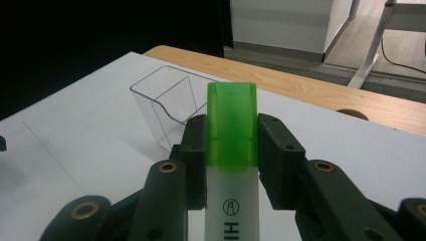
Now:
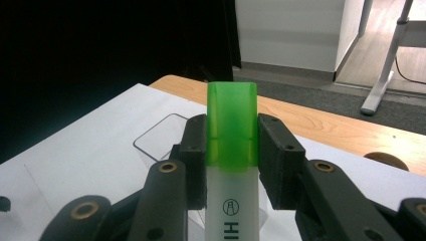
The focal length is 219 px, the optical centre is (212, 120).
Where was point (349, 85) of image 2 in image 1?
[336, 67]
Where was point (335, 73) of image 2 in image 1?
[323, 55]
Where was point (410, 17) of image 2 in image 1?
[397, 1]
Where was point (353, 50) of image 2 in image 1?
[342, 33]
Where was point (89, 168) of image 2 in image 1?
[87, 123]
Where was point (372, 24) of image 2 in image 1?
[363, 8]
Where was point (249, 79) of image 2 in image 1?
[241, 59]
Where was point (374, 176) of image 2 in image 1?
[339, 124]
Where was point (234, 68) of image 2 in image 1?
[226, 48]
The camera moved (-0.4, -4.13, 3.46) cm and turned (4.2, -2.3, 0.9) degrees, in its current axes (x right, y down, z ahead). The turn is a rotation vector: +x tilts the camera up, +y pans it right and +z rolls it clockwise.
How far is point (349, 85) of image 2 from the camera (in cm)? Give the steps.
In image 1: (336, 67)
Lens distortion: small
Without the rotation = (336, 67) rotated by (-4.2, 2.3, -0.9) degrees = (345, 81)
Shift in x = 345 - 349 = -4 px, too small to triangulate
Depth ≈ 150.7 cm
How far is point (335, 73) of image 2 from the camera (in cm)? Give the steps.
In image 1: (323, 55)
Lens distortion: small
Without the rotation = (323, 55) rotated by (-4.2, 2.3, -0.9) degrees = (331, 69)
Shift in x = 331 - 335 = -4 px, too small to triangulate
Depth ≈ 154.7 cm
